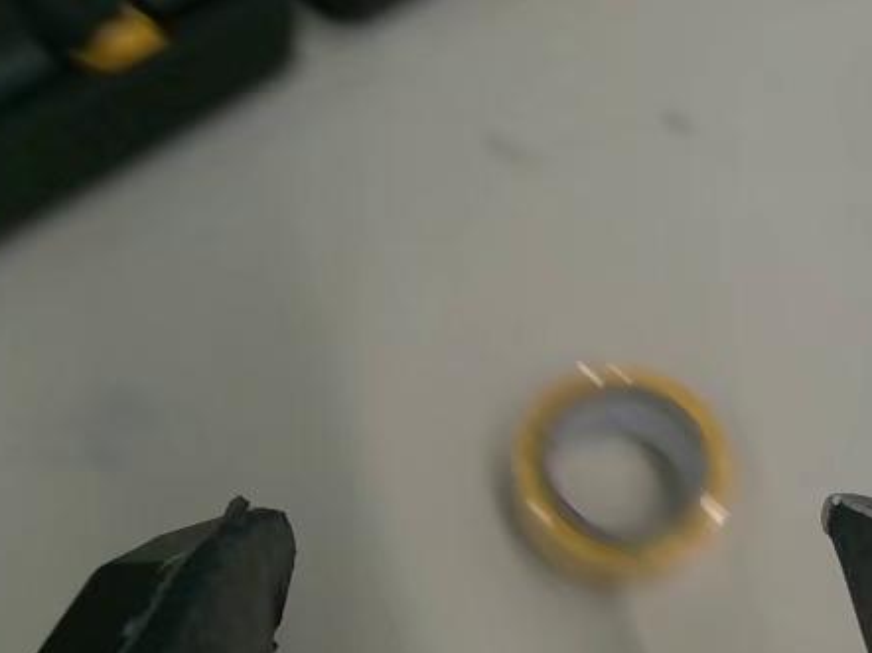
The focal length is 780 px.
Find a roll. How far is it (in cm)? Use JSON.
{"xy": [620, 470], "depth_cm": 16.4}
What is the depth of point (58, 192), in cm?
20.1
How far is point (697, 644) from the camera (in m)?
0.15
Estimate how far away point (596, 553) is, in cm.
15.2
